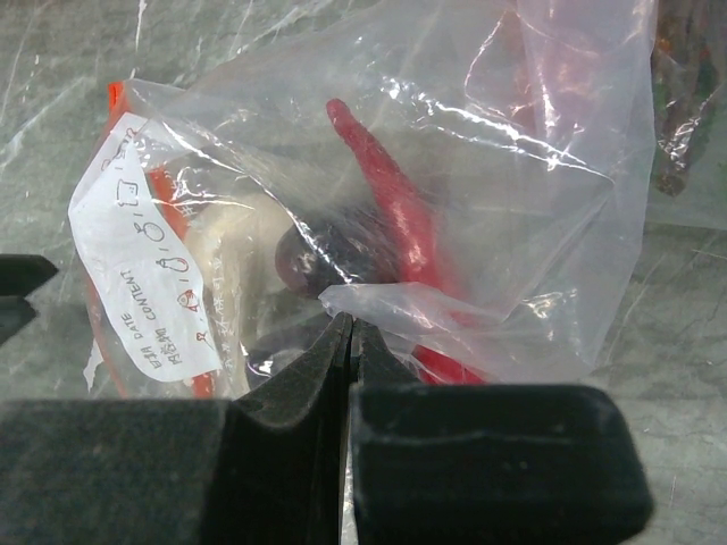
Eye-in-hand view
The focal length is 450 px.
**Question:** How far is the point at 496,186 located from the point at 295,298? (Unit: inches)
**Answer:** roughly 4 in

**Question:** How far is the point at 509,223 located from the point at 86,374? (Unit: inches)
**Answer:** roughly 11 in

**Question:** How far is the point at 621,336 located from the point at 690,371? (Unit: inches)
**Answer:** roughly 1 in

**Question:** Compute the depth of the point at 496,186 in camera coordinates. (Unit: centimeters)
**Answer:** roughly 19 cm

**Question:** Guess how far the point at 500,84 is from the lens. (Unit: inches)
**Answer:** roughly 8 in

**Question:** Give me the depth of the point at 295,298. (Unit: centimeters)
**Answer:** roughly 20 cm

